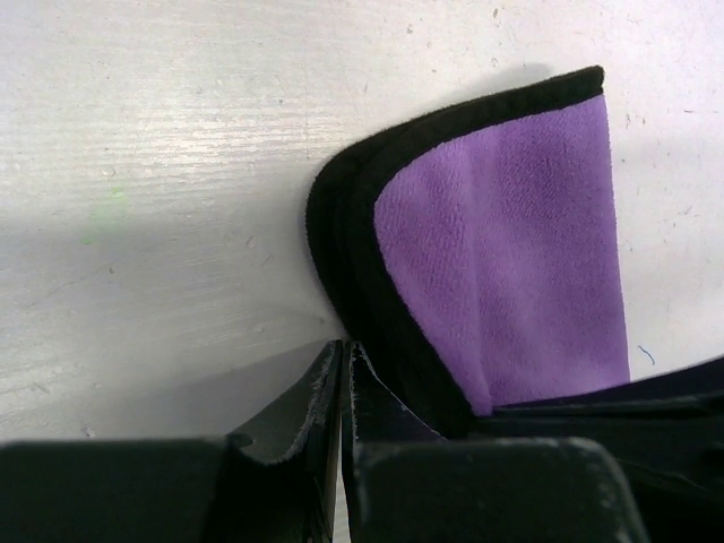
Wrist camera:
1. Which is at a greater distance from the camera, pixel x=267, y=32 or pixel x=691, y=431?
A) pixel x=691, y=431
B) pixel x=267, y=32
B) pixel x=267, y=32
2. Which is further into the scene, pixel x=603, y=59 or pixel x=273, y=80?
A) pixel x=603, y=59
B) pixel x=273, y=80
A) pixel x=603, y=59
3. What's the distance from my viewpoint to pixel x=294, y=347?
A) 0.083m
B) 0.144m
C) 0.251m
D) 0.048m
B) 0.144m
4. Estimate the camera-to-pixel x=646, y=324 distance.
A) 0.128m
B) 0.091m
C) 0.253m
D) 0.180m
C) 0.253m
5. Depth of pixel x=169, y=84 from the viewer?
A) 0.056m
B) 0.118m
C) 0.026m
B) 0.118m
